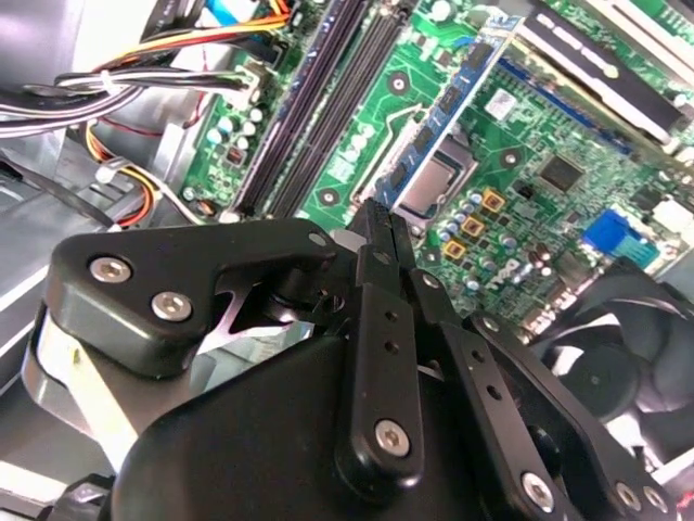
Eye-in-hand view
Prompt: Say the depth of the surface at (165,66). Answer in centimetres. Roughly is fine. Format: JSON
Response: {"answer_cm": 18}

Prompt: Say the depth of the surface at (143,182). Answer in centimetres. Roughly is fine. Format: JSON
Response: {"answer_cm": 24}

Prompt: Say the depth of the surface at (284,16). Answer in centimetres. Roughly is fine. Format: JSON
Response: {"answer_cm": 19}

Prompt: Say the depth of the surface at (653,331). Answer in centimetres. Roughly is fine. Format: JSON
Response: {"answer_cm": 18}

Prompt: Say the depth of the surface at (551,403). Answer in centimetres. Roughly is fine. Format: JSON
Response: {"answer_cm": 10}

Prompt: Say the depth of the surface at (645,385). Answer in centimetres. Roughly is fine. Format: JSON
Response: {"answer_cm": 17}

